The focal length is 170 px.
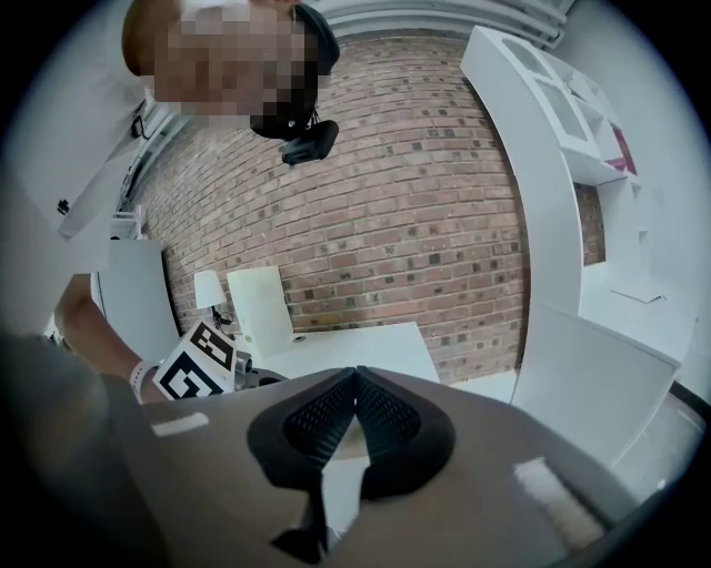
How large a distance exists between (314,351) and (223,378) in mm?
458

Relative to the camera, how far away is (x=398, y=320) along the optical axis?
66.4 centimetres

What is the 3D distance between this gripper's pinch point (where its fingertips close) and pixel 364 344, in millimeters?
464

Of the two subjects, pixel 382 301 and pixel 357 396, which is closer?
pixel 357 396

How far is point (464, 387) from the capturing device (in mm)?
641

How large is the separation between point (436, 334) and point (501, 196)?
64.8 cm

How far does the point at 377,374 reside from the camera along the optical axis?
0.299ft

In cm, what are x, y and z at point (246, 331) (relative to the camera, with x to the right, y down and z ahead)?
(-36.8, 16.4, 50.0)

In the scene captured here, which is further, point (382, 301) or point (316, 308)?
point (316, 308)

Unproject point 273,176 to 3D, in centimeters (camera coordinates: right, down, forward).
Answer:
(-37.2, -49.3, 65.5)

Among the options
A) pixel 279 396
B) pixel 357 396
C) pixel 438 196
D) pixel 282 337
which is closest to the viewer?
pixel 279 396

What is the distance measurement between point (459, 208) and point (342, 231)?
0.471 m

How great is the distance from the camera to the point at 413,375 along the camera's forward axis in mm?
339

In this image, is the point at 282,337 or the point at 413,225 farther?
the point at 282,337

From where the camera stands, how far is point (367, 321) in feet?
2.252

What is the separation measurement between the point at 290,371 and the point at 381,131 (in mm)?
951

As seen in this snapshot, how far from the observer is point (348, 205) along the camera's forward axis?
625mm

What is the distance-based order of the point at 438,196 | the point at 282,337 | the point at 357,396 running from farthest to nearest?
the point at 282,337 > the point at 438,196 > the point at 357,396

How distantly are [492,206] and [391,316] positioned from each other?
2.039ft

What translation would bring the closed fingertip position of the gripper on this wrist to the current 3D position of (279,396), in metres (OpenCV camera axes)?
(-0.027, -0.001, -0.042)

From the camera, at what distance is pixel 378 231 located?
2.044 feet

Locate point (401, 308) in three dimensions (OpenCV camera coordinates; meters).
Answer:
(0.191, 0.105, 0.655)

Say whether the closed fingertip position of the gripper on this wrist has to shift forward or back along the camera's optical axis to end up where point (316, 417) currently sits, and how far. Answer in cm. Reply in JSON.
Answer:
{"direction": "back", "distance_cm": 4.3}

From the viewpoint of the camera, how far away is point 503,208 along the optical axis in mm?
519

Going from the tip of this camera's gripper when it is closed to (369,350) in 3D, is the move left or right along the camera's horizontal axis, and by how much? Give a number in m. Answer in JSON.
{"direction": "right", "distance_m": 0.054}

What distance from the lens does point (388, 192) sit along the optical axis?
0.592m

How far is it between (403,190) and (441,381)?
86.4cm
